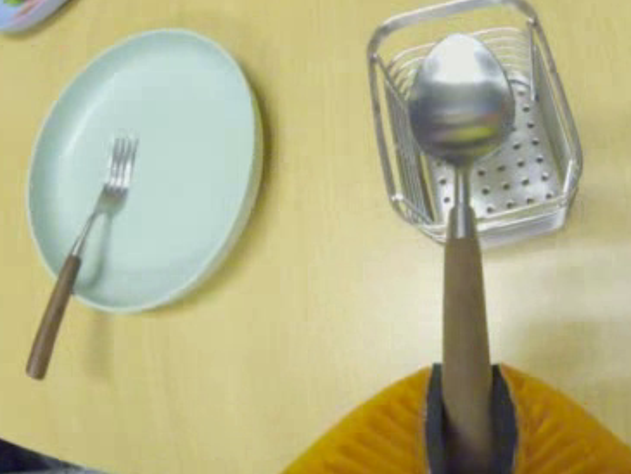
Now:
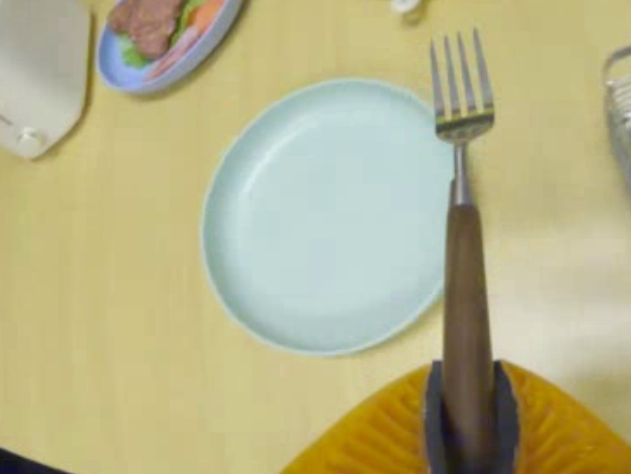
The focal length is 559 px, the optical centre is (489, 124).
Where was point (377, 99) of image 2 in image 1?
[193, 52]
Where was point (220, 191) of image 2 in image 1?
[50, 140]
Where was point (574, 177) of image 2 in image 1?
[373, 153]
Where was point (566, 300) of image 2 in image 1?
[344, 286]
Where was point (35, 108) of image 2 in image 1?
out of view
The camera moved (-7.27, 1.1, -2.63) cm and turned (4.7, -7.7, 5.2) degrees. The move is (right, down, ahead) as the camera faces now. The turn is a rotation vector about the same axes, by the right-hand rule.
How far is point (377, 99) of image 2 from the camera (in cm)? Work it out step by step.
In image 1: (193, 52)
Lens distortion: too large to triangulate
Estimated depth ≈ 38.1 cm
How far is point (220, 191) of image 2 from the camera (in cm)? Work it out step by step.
In image 1: (50, 140)
Lens distortion: too large to triangulate
Estimated depth ≈ 37.3 cm
